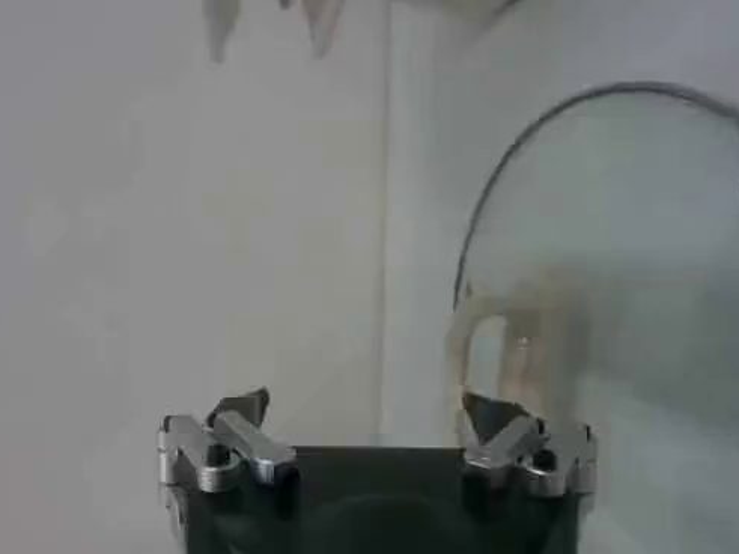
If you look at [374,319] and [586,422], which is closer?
[586,422]

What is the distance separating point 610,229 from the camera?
248 millimetres

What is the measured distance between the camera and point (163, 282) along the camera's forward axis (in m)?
0.57

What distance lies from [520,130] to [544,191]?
0.05 m

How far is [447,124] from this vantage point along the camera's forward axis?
43.1 centimetres

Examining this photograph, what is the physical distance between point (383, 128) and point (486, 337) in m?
0.34

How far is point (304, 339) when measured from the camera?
2.041 ft

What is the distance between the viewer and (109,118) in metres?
0.54

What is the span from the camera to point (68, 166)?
534 millimetres

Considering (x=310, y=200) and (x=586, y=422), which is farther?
(x=310, y=200)

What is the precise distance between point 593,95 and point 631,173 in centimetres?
5.0

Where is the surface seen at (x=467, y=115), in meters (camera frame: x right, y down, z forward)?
(0.076, -0.128, 0.395)

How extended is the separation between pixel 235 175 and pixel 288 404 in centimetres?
29.1

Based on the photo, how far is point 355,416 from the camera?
650 millimetres

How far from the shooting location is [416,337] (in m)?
0.52

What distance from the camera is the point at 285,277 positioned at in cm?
60.7

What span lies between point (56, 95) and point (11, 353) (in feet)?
0.96

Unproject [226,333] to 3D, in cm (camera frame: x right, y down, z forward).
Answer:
(-17.5, 6.9, 59.7)

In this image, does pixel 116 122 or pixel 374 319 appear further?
pixel 374 319

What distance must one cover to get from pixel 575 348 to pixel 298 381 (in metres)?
0.42

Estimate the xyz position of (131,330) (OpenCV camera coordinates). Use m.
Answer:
(-0.281, 0.063, 0.570)
